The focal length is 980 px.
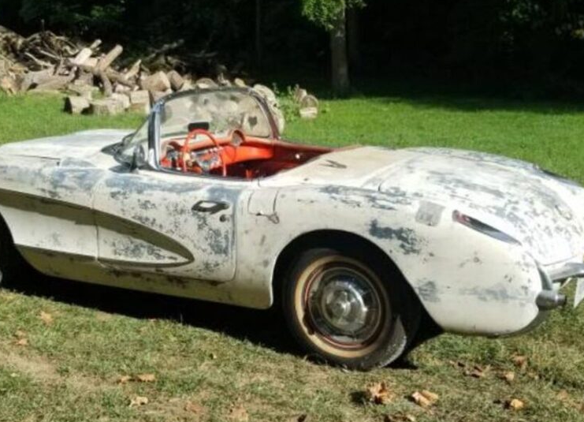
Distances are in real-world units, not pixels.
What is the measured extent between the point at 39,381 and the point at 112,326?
900 mm

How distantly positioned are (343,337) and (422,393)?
551 millimetres

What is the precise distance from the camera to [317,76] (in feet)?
94.8

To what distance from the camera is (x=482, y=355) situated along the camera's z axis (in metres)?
5.21

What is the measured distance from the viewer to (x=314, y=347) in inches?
201

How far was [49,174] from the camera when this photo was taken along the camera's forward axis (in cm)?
596

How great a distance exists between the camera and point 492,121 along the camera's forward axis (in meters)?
17.5

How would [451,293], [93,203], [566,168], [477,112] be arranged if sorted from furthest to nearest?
[477,112], [566,168], [93,203], [451,293]

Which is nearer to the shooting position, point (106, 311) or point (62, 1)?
point (106, 311)

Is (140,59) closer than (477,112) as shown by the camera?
No

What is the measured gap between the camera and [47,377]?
4.93m

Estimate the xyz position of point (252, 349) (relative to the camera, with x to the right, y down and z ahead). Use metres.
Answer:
(-0.21, 0.75, 5.36)

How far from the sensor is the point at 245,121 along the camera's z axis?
6.60 meters

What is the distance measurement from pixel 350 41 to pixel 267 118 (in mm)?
23258

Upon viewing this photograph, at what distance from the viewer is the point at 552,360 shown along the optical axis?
16.8ft

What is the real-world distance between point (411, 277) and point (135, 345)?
5.36ft

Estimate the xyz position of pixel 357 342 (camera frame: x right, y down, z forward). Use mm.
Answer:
(332, 669, 5020)

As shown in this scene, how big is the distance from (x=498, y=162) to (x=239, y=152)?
169 cm

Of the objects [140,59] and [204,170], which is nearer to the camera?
[204,170]

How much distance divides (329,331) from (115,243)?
142 centimetres

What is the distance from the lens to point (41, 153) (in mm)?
6284

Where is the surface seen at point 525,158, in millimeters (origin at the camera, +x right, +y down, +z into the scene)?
(2841, -634, 12049)

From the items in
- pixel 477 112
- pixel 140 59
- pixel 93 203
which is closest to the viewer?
pixel 93 203
